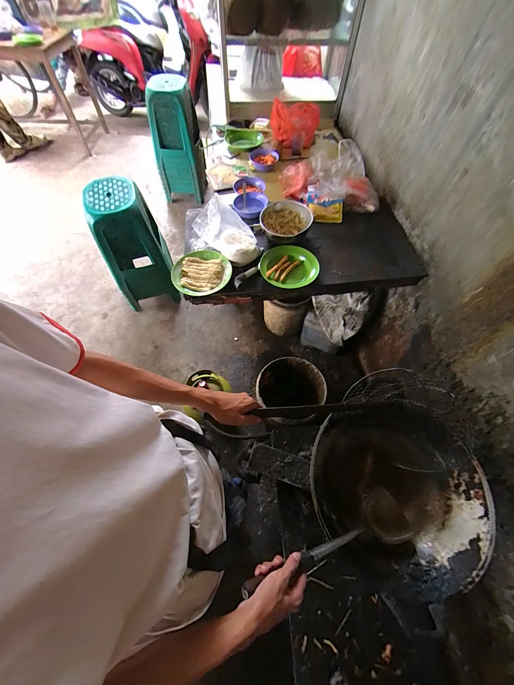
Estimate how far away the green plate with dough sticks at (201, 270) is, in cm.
95.6
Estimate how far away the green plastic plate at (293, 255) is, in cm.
96.7
